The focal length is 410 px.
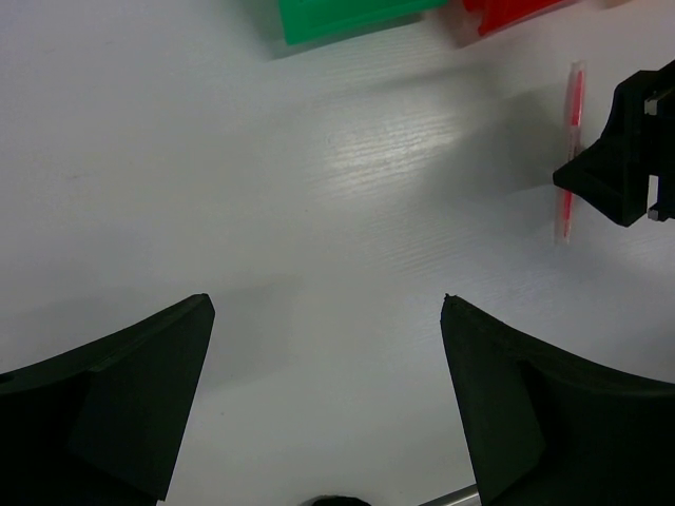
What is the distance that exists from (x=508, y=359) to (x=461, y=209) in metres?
0.265

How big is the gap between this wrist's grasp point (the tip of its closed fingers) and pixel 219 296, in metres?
0.188

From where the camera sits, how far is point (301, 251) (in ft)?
1.056

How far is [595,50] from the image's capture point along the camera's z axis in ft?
1.127

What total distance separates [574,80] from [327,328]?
29.2 centimetres

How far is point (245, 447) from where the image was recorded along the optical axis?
0.334 m

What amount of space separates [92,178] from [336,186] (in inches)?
6.92

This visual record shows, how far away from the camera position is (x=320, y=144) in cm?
31.4

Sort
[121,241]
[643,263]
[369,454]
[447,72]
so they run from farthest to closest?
[643,263] > [369,454] > [447,72] > [121,241]

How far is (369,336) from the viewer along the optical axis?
340 millimetres

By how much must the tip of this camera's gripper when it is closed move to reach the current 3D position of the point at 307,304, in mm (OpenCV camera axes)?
(-20, 22, 179)

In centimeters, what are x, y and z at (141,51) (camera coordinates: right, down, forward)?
(-13.9, -14.1, 28.6)

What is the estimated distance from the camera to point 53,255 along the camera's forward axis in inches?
11.50

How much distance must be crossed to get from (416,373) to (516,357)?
278mm

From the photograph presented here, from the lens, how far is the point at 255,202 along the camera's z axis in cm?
31.1

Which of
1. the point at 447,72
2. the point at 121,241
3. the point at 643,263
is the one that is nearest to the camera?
the point at 121,241

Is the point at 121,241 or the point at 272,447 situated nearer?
the point at 121,241

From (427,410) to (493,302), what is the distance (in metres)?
0.110

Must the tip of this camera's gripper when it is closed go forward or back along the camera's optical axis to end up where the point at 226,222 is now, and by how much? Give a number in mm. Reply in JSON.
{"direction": "forward", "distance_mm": 160}

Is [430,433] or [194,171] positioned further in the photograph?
[430,433]

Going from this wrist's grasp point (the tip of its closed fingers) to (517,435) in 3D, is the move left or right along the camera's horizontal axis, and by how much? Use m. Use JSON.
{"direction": "right", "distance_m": 0.044}

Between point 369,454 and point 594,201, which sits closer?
point 594,201

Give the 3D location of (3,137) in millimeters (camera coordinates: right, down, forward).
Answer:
(-229, -79, 278)

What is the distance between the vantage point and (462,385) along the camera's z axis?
0.407ft

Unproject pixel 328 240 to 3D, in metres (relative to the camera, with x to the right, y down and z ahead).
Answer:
(-0.010, -0.010, 0.324)

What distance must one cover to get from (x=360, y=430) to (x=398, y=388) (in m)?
0.048

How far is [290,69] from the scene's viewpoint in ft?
0.997
